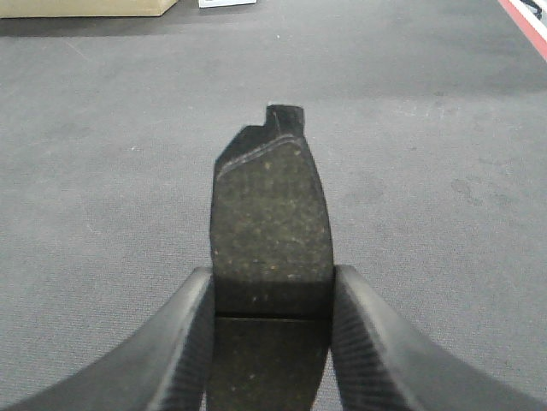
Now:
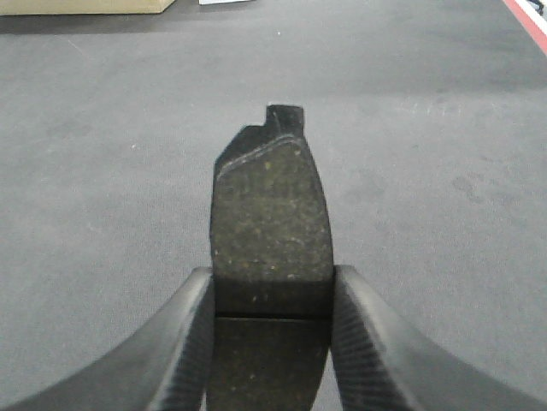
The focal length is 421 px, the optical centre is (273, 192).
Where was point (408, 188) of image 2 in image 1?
[407, 190]
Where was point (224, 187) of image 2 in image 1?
moved
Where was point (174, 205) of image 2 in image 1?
[174, 207]
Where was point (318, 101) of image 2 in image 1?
[317, 104]
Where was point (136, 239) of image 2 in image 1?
[135, 240]
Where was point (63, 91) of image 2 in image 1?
[63, 93]
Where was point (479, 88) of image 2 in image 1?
[477, 91]
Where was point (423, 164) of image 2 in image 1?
[422, 167]
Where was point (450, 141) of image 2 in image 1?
[449, 144]
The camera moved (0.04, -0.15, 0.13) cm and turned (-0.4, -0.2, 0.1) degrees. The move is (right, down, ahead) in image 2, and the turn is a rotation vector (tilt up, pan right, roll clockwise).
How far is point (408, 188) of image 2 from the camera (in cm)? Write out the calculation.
In image 1: (407, 190)
Lens distortion: small
Corrected for the turn = (407, 190) rotated by (0.4, 0.2, -0.1) degrees = (409, 187)
Parallax in x = 409 − 408 = 1 px, too small to triangulate
Depth by eye ≈ 47.5 cm
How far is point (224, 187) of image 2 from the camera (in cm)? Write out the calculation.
In image 1: it moved, so can't triangulate
Depth by eye ≈ 11.8 cm
